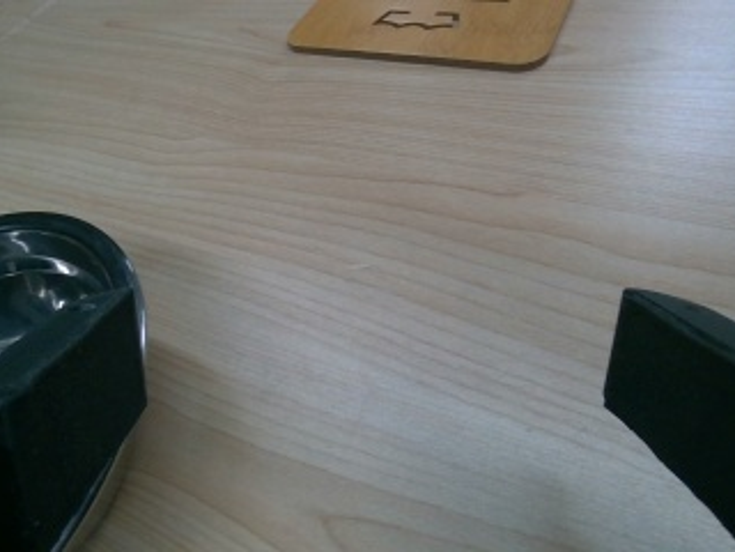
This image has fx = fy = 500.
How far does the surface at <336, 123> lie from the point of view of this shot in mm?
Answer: 232
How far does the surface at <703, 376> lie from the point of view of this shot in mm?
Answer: 75
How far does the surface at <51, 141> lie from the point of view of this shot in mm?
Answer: 266
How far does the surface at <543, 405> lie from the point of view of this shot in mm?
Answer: 144
